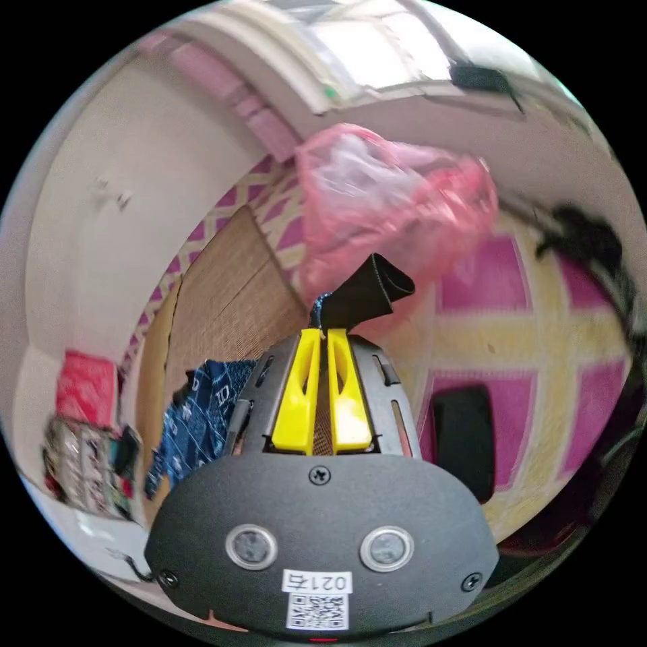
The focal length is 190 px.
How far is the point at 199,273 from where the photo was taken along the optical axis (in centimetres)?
95.6

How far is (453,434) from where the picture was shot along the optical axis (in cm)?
20.2

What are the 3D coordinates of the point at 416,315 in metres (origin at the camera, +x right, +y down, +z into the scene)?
(0.148, -0.022, 0.295)

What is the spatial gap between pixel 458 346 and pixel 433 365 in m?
0.051

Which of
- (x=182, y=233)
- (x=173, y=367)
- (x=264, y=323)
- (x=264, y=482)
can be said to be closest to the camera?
(x=264, y=482)

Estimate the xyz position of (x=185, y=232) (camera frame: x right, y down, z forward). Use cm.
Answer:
(-105.0, -71.2, 107.8)

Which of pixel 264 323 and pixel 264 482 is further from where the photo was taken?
pixel 264 323

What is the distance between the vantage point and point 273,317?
443 mm

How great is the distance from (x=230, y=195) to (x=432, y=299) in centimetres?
145.6

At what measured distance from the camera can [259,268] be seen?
56.4 centimetres

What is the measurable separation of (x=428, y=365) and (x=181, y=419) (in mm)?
664

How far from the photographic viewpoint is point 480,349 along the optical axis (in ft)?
0.746

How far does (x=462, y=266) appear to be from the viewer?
0.283 m

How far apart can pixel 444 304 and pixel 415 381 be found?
0.136 m

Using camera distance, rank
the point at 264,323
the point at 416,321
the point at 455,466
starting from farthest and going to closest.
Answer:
the point at 264,323
the point at 416,321
the point at 455,466

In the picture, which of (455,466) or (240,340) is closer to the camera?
(455,466)

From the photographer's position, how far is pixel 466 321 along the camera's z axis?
252 mm

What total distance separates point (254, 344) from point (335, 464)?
0.429m

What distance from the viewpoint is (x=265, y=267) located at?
54.8cm

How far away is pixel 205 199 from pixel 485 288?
159.9cm

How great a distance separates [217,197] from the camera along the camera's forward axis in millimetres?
1031

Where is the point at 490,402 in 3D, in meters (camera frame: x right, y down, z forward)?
(0.228, 0.102, 0.193)

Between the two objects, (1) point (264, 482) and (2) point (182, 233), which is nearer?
(1) point (264, 482)
